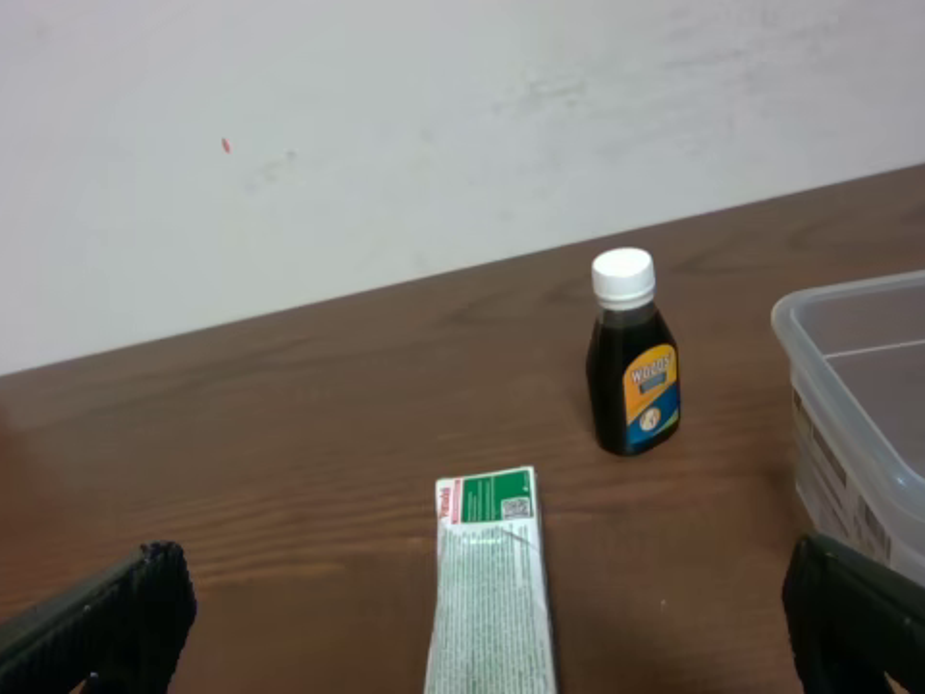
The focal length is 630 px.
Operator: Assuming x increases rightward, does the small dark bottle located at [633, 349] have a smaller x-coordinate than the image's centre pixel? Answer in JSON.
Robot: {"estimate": "no"}
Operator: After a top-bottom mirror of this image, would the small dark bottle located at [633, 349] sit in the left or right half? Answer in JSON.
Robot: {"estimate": "right"}
